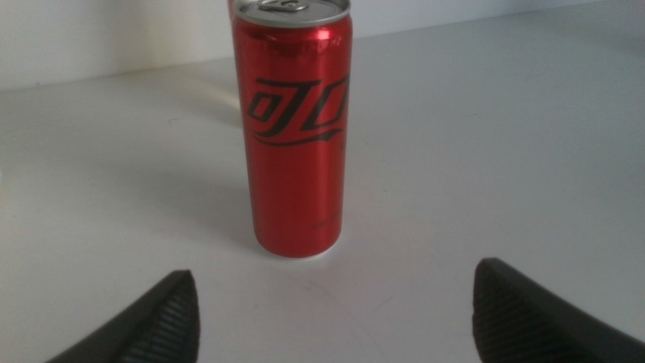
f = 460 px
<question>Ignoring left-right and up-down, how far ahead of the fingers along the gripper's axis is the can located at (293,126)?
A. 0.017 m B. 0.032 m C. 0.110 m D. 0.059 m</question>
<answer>C</answer>
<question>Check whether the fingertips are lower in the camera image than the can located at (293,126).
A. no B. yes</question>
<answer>B</answer>
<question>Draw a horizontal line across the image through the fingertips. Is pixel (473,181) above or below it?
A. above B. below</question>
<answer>A</answer>
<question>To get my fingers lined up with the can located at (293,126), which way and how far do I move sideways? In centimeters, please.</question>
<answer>Left: 1.7 cm.</answer>
